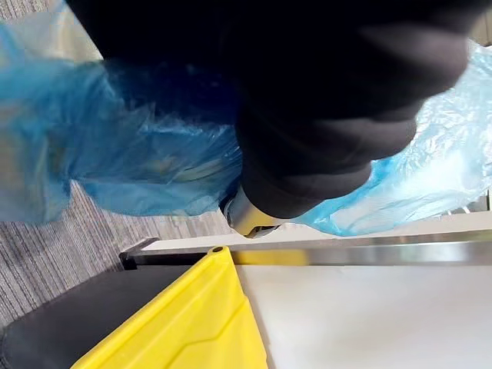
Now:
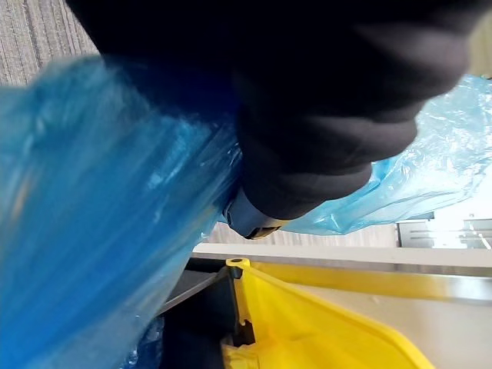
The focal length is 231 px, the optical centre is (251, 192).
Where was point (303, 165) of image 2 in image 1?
on the gripper
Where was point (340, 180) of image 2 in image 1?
on the gripper
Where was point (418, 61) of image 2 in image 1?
on the gripper
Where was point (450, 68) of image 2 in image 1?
on the gripper
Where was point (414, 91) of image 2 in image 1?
on the gripper
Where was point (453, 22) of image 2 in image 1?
on the gripper
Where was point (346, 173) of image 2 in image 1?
on the gripper
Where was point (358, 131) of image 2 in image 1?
on the gripper
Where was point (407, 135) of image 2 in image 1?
on the gripper
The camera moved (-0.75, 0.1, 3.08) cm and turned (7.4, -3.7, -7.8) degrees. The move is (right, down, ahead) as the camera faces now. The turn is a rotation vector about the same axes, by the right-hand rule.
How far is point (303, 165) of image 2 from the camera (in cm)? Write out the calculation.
Match in image 1: it moves with the camera, so can't triangulate
Depth ~ 7.5 cm
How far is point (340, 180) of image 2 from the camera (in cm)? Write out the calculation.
Match in image 1: it moves with the camera, so can't triangulate
Depth ~ 8.0 cm
